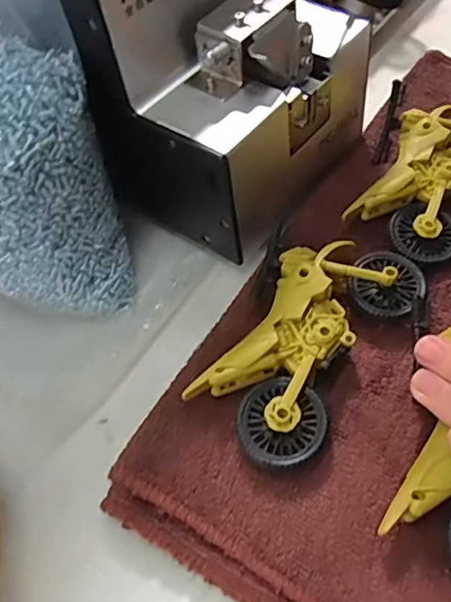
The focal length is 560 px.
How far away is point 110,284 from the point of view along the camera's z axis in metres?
0.283

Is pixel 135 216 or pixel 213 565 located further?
pixel 135 216

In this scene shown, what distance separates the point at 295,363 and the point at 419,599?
9.8cm

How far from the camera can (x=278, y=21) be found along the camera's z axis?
0.817 ft

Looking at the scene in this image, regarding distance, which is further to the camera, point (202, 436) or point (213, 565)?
point (202, 436)

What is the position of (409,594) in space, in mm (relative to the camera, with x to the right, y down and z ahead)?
(66, 105, 201)

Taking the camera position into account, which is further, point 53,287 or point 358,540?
point 53,287

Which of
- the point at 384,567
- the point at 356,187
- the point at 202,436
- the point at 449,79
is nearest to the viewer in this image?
the point at 384,567

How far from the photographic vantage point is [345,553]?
0.212m

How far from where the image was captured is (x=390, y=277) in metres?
0.254

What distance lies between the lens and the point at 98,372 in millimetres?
268

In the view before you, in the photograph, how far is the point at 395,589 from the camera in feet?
0.664

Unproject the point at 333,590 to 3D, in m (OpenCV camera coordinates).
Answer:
(0.039, 0.104, 0.205)

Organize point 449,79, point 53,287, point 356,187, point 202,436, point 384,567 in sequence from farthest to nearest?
point 449,79, point 356,187, point 53,287, point 202,436, point 384,567

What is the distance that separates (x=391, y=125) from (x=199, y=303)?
0.155 m

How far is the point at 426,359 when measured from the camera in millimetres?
227

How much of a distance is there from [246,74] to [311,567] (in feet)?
0.690

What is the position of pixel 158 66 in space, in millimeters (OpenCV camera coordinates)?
(-33, -116, 271)

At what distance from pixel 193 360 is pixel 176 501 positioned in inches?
2.47

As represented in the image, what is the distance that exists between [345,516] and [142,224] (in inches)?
7.52

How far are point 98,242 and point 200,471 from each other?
117 mm

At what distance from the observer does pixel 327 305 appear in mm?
256

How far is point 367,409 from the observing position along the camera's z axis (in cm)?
24.2
